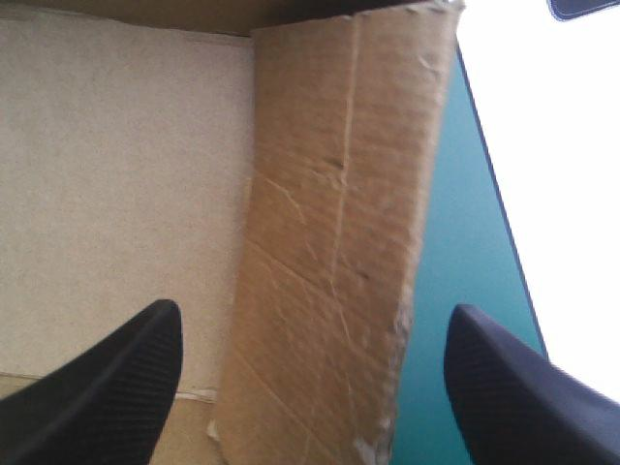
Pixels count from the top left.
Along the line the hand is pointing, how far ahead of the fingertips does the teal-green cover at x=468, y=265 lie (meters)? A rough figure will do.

It's 0.12 m.

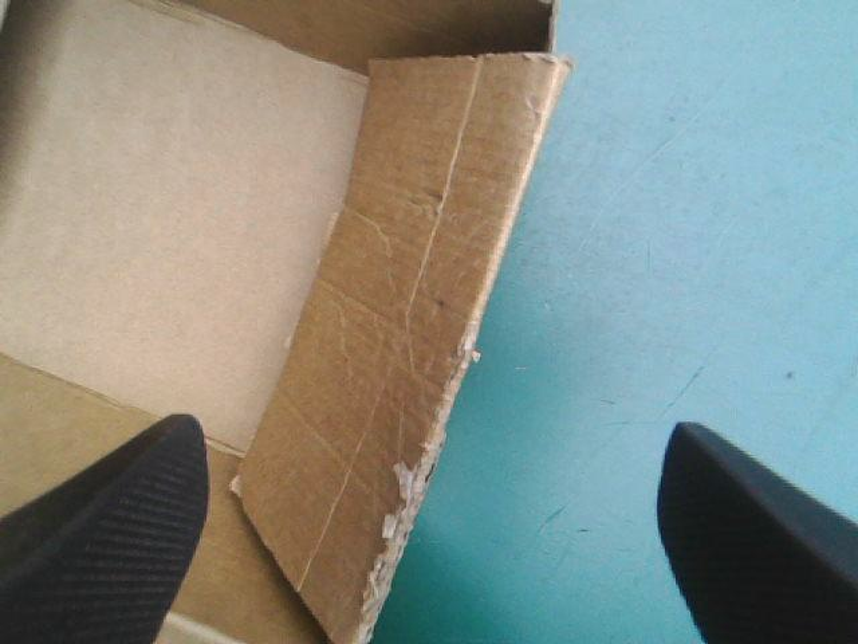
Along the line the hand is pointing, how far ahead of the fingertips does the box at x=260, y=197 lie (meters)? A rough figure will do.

It's 0.18 m.

